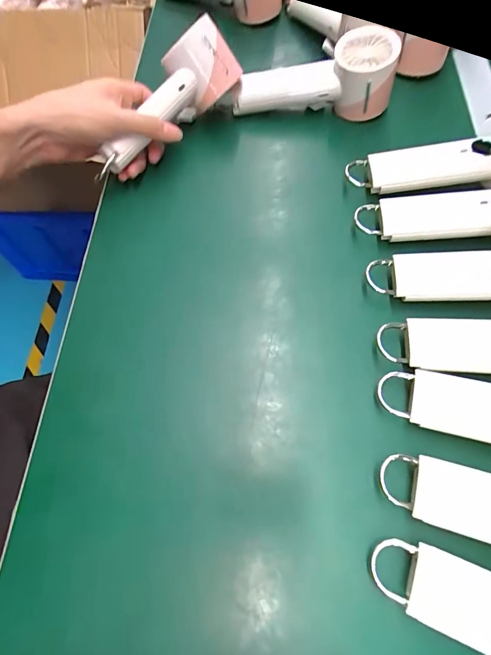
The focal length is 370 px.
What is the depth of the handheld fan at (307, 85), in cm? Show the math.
Endpoints: (241, 77), (393, 85)
Real span: about 17.2 cm
Apparent span = sqrt((393 - 241)^2 + (85 - 77)^2) = 152 px
Depth = focal length * real span / apparent span = 370 * 17.2 / 152 = 41.9 cm
